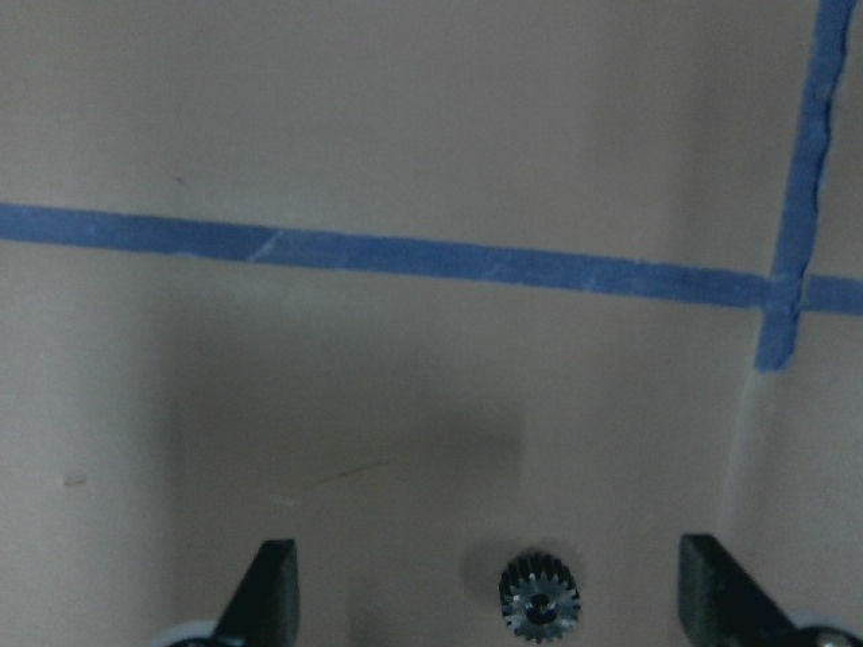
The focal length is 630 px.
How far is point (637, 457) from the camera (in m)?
0.17
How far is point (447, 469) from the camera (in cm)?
17.7
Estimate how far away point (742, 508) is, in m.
0.18
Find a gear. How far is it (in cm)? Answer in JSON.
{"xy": [541, 603], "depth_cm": 17.5}
